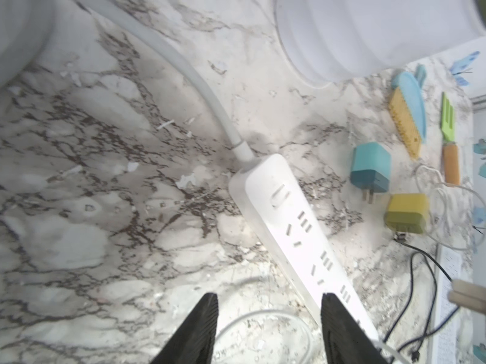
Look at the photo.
What distance along the pointing axis separates the jaws from the long white power strip located at (301, 240) in centimetres?

6.1 centimetres

How far sideways must you move the gripper to be aligned with the long white power strip located at (301, 240) in centimetres?

right: 2.7 centimetres

